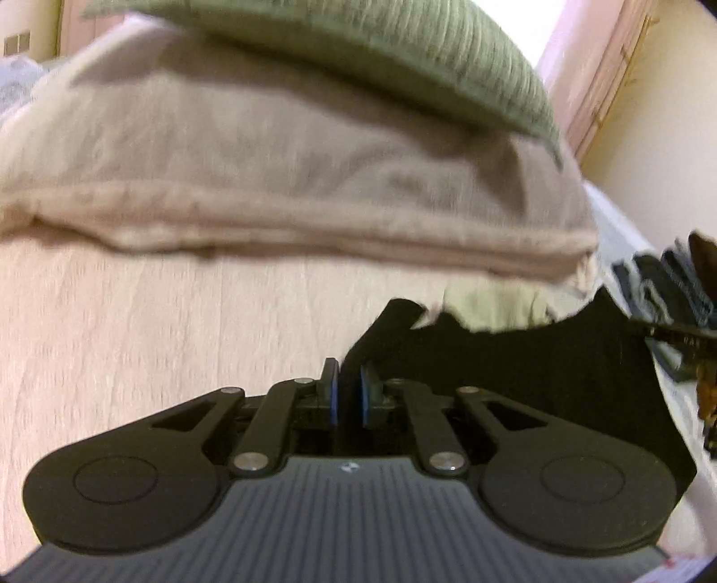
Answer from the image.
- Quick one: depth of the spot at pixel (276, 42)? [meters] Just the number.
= 0.209
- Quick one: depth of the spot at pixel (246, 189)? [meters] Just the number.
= 0.223
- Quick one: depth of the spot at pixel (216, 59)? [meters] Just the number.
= 0.208
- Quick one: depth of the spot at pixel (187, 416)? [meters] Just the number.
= 0.080
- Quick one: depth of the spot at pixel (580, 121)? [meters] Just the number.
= 1.317
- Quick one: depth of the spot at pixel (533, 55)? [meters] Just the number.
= 1.090
